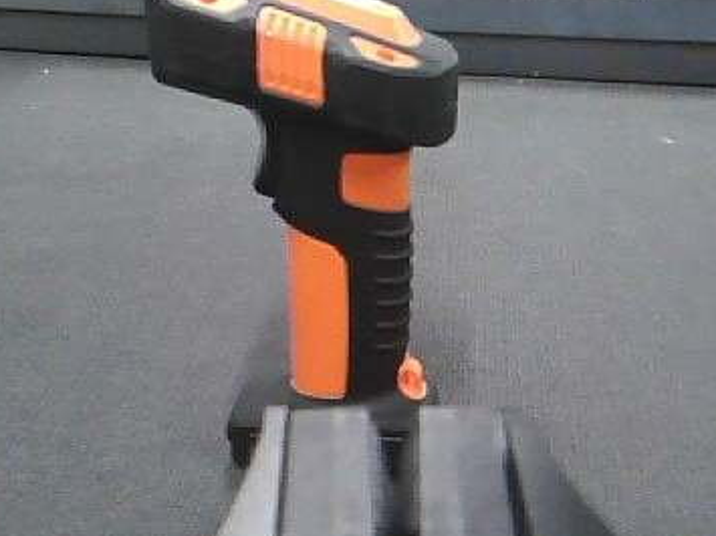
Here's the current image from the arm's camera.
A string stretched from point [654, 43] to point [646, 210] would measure 12.6 inches.
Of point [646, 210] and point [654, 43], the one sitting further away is point [654, 43].
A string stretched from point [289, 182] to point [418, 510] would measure 10.1 inches.
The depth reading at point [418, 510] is 3.7 inches.
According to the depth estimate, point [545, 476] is 4.0 inches from the camera.
